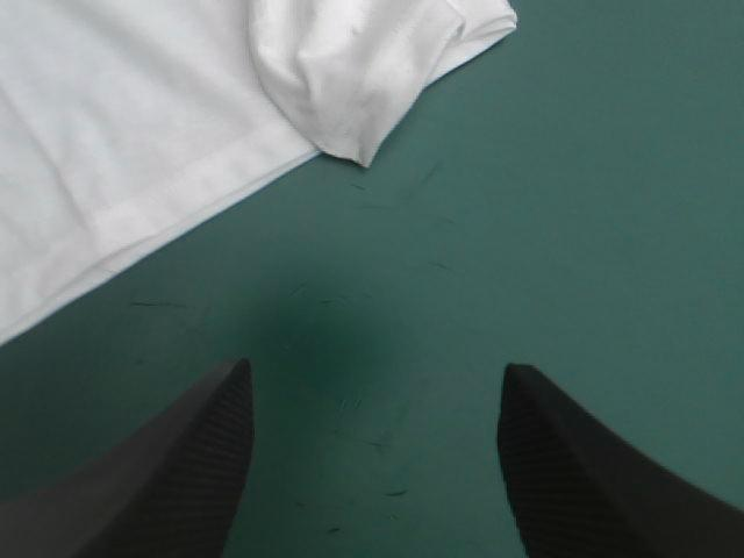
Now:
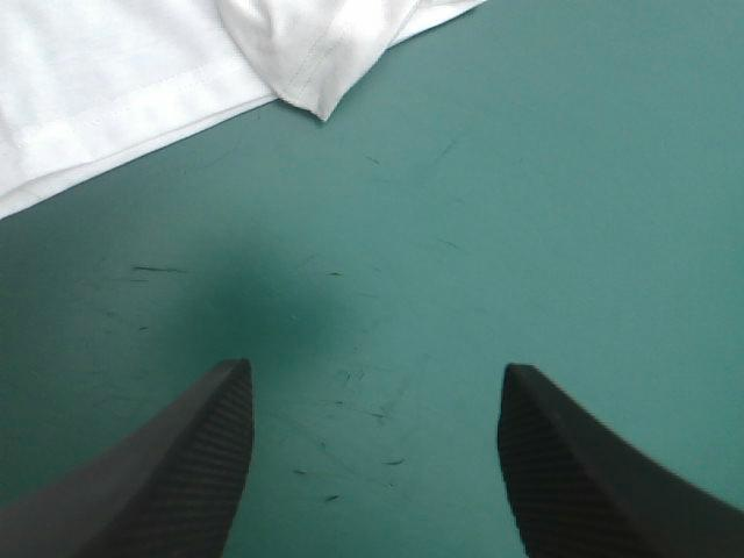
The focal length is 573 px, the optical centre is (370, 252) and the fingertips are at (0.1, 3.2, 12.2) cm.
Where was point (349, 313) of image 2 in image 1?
[350, 342]
